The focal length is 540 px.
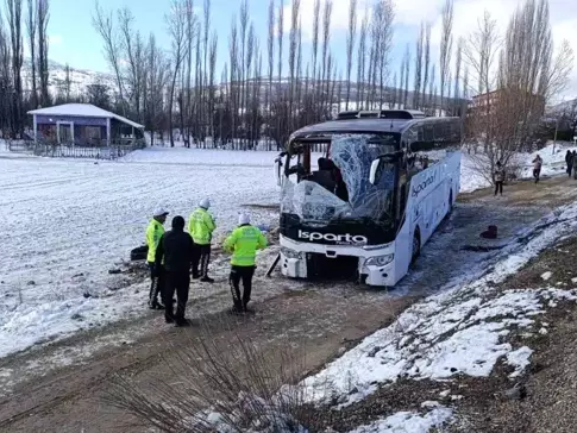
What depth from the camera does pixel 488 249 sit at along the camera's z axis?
14642 mm

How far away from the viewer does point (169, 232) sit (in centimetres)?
881

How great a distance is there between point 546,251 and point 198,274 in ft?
24.8

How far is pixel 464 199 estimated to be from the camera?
2522 cm

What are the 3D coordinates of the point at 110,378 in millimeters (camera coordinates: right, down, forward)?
(-2217, 2019, 6767)

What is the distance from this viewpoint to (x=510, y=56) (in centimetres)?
3705

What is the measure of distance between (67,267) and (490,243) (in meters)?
11.3

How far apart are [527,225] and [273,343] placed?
1260cm

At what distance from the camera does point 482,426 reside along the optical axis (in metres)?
3.98

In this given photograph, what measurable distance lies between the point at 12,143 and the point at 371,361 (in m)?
54.7

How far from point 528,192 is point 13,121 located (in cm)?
6112

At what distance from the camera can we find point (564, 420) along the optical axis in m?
3.80

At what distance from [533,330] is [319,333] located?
3.53m

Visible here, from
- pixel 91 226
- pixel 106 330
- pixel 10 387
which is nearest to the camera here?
pixel 10 387

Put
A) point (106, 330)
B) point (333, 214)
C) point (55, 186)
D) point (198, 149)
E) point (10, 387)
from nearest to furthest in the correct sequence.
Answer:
point (10, 387) < point (106, 330) < point (333, 214) < point (55, 186) < point (198, 149)

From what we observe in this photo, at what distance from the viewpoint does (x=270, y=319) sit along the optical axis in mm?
9278

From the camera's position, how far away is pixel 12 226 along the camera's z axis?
1671 centimetres

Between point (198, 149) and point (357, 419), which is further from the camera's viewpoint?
point (198, 149)

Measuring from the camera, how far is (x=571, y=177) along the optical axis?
30.8 meters

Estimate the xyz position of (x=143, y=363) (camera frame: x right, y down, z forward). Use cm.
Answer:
(-197, 199, 737)

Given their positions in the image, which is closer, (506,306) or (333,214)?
(506,306)

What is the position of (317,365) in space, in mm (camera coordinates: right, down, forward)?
(395, 2059, 7426)
